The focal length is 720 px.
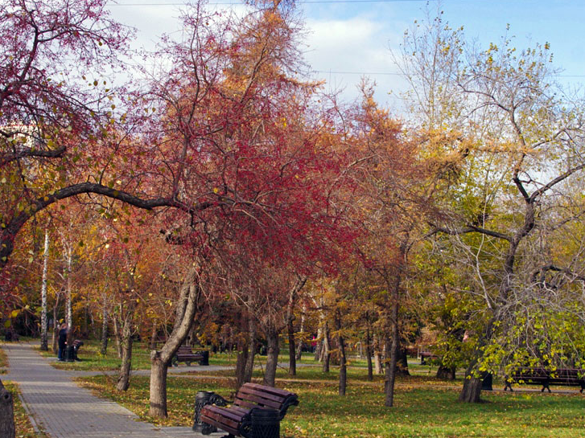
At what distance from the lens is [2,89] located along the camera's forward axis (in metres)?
7.93

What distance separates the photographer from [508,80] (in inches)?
761

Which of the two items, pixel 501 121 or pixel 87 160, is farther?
pixel 501 121

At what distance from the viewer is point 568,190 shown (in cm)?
1860

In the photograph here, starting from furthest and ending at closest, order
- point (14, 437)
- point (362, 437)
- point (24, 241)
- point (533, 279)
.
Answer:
point (533, 279)
point (362, 437)
point (24, 241)
point (14, 437)

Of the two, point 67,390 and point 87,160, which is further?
point 67,390

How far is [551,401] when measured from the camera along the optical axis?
23.2m

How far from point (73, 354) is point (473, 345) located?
20.2 meters

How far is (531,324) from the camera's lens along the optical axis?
15.8 metres

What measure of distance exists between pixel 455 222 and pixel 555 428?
585 centimetres

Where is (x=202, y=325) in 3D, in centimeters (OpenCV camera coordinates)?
(-304, 358, 2404)

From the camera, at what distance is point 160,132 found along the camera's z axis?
989cm

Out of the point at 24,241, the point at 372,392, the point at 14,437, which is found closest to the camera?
the point at 14,437

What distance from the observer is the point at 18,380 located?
858 inches

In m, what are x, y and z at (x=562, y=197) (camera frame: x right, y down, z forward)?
(6.96, -0.56, 18.67)

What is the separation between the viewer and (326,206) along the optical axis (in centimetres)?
1056

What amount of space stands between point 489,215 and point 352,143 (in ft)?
15.2

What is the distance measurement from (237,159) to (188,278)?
5095 mm

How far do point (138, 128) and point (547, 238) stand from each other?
12.3 m

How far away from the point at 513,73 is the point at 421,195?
4046mm

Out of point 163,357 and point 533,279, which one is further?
point 533,279

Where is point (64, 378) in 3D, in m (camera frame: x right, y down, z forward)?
(-7.57, 5.30, 23.59)

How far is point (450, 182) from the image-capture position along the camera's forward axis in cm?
2111
